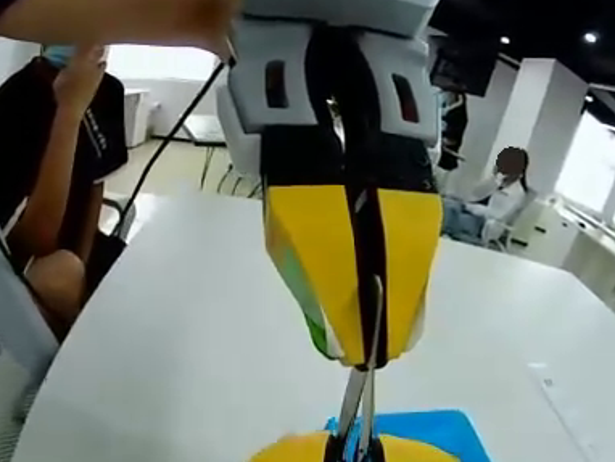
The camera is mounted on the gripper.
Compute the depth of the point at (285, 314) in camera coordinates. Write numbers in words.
thirty-nine centimetres
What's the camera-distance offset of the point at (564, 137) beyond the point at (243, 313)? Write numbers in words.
three hundred two centimetres
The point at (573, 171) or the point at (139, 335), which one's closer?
the point at (139, 335)
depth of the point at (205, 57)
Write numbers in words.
three hundred seventy-six centimetres
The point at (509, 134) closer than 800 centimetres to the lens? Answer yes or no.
yes
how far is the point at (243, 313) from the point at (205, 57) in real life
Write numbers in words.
four hundred twenty-seven centimetres
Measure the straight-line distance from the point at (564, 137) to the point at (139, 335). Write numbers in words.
four hundred eighty-three centimetres
